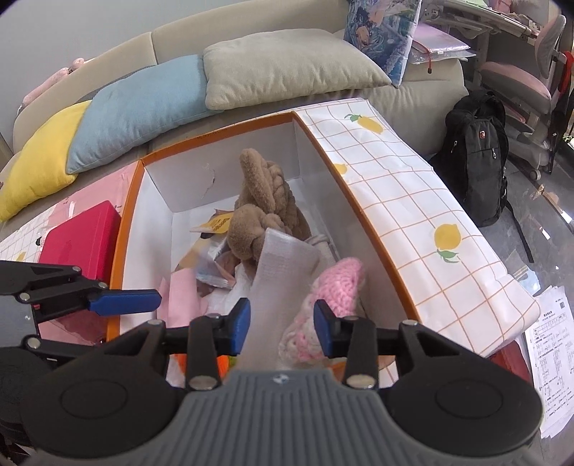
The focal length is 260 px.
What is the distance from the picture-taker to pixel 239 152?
0.344 m

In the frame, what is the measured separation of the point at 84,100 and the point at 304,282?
115.1 centimetres

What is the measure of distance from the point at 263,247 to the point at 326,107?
43.5 centimetres

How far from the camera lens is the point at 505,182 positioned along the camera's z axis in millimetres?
692

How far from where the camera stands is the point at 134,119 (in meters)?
0.519

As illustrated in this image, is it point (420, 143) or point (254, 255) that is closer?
point (254, 255)

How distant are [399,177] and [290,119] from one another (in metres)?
0.191

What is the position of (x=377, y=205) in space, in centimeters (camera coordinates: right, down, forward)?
(13.0, -5.0, 35.4)

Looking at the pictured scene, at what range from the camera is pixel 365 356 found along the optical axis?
69mm

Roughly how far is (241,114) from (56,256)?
503 mm

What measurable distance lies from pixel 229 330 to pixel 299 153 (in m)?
0.307

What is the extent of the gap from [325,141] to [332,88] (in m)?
0.212

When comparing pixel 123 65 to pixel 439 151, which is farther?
pixel 123 65

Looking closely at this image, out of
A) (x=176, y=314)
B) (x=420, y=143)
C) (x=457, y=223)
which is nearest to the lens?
(x=176, y=314)

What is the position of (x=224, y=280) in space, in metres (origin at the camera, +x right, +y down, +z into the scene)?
(-0.060, 0.040, 0.269)

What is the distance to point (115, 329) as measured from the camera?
172 millimetres

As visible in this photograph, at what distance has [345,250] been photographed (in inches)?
10.49

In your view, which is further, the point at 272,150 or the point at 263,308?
the point at 272,150

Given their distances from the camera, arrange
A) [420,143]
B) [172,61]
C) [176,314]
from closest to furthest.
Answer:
1. [176,314]
2. [172,61]
3. [420,143]

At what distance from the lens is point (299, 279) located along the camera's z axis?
234 mm

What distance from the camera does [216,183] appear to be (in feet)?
1.218

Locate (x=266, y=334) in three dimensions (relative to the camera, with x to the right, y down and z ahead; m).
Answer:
(-0.015, 0.084, 0.235)

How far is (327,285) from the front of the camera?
0.638ft
